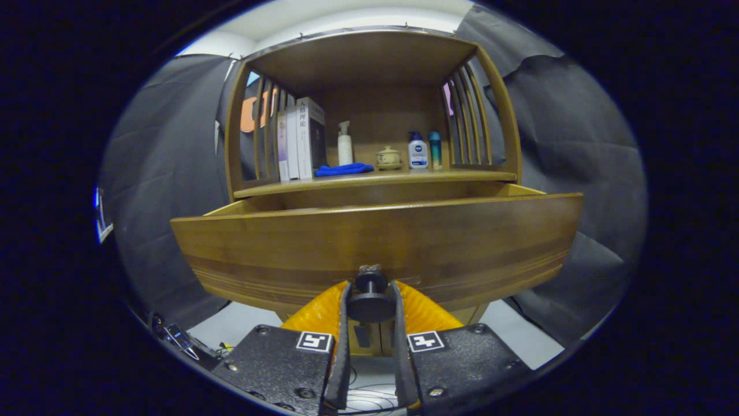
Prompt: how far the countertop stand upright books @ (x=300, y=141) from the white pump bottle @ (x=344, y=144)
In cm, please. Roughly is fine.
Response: 15 cm

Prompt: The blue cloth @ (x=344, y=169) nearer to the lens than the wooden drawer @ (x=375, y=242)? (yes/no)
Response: No

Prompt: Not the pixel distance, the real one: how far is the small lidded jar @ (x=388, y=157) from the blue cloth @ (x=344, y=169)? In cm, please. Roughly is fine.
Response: 14 cm

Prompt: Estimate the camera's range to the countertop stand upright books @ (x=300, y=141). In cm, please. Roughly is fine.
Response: 43 cm

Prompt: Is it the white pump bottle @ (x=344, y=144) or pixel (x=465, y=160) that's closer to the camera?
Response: Pixel (x=465, y=160)

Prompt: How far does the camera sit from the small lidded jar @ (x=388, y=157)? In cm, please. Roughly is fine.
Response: 51 cm

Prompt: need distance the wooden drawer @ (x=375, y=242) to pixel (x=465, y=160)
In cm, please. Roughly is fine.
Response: 46 cm

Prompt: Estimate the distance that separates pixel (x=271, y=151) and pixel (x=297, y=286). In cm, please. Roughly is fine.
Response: 42 cm

